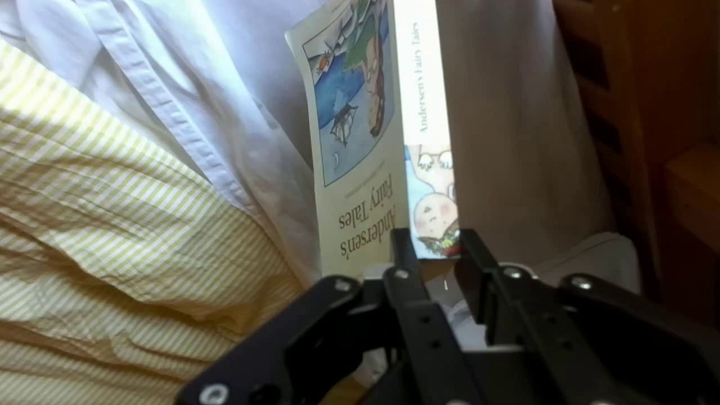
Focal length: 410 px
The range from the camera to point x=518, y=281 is 12.4 centimetres.
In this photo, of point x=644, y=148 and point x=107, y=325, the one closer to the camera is point x=644, y=148.
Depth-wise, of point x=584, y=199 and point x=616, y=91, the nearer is point x=616, y=91.
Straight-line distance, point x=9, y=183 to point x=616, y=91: 49.1 centimetres.
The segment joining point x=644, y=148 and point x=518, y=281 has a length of 30.8 centimetres.
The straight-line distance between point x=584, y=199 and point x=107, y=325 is 56.2 centimetres.
